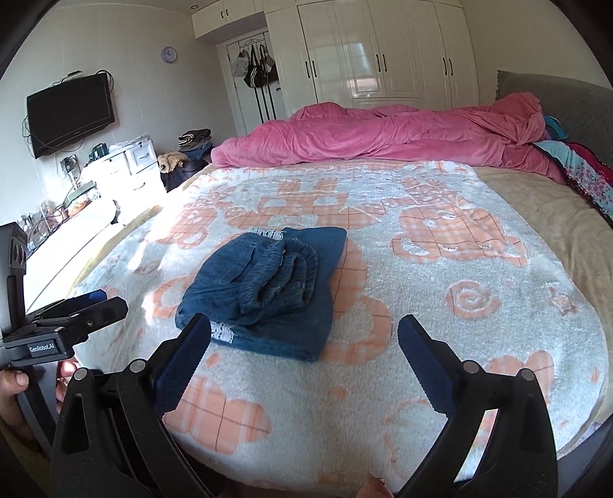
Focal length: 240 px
What's the camera's distance to the spot at pixel (462, 347)? Use cm. Reply in plain English.
Looks like 18.4cm.
Please tell me the depth of the white dresser at (127, 165) as seen from the camera. Use cm. Reply in plain English.
119.3cm.
Which one is deeper in the image, the spot at pixel (500, 221) or the spot at pixel (112, 199)? Reply in plain English.
The spot at pixel (112, 199) is deeper.
how much further is the spot at pixel (471, 95) than the spot at pixel (256, 430) from the cam
Use cm. Reply in plain English.
That's about 156.4cm.
Which sits closer to the camera, the spot at pixel (206, 67) or the spot at pixel (286, 187), in this frame? Reply in plain English.
The spot at pixel (286, 187), I think.
Work out how far the spot at pixel (286, 187) is from the white dresser at (127, 165). Use cm. Reply in plain English.
Best guess: 136.2cm.
Can you measure the spot at pixel (206, 67) to the spot at pixel (471, 95)? Use cm. Reply in plain English.
~330.9cm
